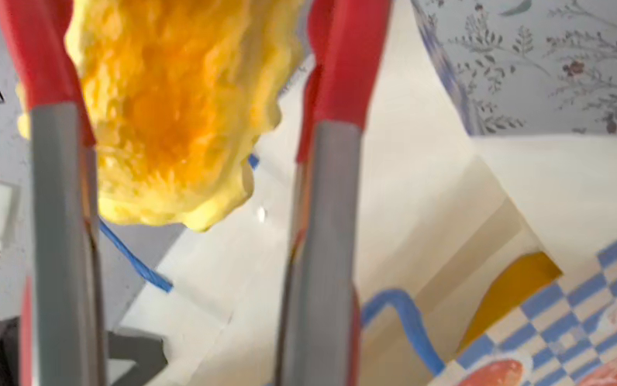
Could you tell me how far apart pixel 605,370 and pixel 481,91 really are (cm)? Number only.
Answer:
35.4
What's the as-the-crow-flies distance from pixel 204,275 to pixel 311,164 (cm)? Number only.
Answer:
20.6
Which one is deeper in the image, pixel 605,370 or pixel 5,375?
Answer:
pixel 605,370
Tell me the distance from the viewpoint to pixel 591,294. Give it in cm. Number only.
Answer:
19.3
How far away from the viewer does pixel 204,275 sit (cm)? Number only.
Answer:
26.3
depth of pixel 481,91
Give it in cm. Number only.
Answer:
56.0
